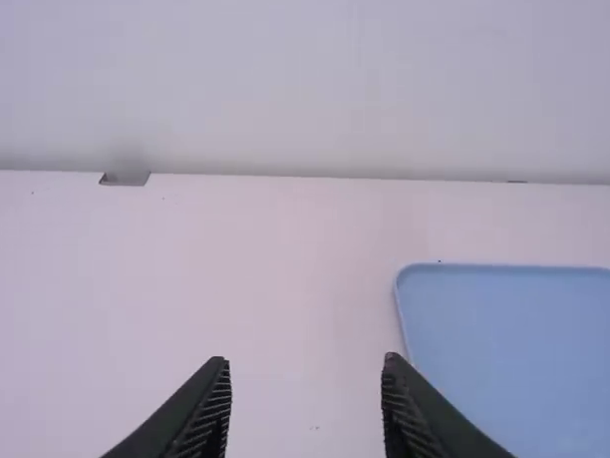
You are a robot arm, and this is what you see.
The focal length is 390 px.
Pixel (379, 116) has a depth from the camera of 53.1cm.
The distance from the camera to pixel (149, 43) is 46.7cm.
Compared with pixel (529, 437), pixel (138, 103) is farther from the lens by 20.8cm.
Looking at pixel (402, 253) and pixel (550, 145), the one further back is pixel (550, 145).
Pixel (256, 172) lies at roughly 59.0cm from the camera.
